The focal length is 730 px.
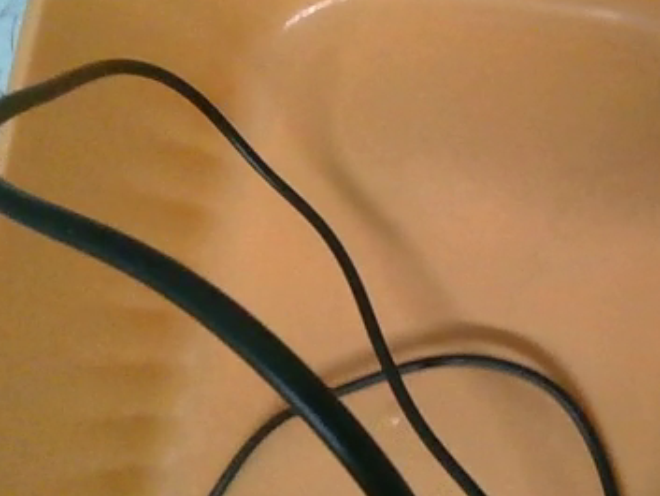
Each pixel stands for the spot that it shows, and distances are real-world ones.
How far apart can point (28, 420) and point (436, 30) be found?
0.14 m

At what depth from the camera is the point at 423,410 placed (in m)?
0.18

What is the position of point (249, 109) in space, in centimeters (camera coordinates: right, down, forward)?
(-2.1, -3.8, 21.0)

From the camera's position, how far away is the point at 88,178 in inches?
7.30

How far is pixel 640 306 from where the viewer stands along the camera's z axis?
0.508 feet

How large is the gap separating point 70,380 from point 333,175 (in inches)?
3.37

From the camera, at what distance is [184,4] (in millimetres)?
186

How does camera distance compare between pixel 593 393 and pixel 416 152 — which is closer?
pixel 593 393

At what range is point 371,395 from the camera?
0.19 meters

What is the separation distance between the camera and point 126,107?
18.8 cm

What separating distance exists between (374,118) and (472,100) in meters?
0.03

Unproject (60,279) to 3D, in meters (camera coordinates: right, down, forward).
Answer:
(-0.064, 0.008, 0.186)

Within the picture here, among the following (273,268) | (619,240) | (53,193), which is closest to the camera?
(619,240)

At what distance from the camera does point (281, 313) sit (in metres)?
0.21

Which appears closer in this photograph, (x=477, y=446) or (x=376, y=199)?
(x=477, y=446)

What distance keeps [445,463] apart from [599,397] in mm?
41

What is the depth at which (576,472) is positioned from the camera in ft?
0.52

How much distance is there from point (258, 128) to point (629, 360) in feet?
0.39

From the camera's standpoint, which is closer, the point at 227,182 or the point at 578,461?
the point at 578,461

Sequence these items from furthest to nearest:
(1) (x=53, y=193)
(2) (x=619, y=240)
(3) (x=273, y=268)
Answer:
(3) (x=273, y=268) → (1) (x=53, y=193) → (2) (x=619, y=240)

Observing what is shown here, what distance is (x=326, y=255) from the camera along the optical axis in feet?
0.66

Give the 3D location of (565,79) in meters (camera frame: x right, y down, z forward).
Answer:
(0.055, -0.040, 0.168)

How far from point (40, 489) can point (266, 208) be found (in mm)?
93
